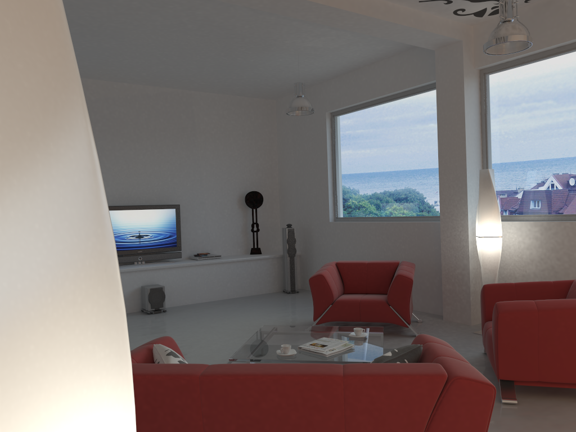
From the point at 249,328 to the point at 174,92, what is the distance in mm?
4335

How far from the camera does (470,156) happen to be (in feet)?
19.1

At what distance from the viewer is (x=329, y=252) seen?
8.24 metres

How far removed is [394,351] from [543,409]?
1.71 meters

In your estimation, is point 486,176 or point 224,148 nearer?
point 486,176

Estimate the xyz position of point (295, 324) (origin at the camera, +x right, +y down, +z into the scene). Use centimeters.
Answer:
(9, 134, 617)

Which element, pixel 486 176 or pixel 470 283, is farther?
pixel 470 283

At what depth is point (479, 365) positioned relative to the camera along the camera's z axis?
14.2 ft

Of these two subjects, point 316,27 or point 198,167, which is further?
point 198,167

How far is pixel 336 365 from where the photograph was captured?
2150mm

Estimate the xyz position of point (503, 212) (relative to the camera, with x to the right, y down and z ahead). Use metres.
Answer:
(2.49, -0.04, 5.77)

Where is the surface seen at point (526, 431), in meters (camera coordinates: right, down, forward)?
(1.46, 1.32, 3.07)

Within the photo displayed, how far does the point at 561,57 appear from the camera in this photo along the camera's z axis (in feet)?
16.9

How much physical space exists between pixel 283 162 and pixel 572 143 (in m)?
5.14

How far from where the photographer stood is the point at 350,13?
15.9ft

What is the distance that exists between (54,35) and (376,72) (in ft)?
23.4

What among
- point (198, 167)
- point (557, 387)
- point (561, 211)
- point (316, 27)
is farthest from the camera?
point (198, 167)

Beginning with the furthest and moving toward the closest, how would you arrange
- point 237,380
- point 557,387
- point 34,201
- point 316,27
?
point 316,27 → point 557,387 → point 237,380 → point 34,201

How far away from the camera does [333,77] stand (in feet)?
26.0

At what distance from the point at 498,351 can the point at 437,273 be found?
9.40 feet

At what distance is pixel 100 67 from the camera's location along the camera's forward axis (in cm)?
697

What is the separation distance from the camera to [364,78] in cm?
741

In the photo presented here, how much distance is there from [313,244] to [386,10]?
442cm
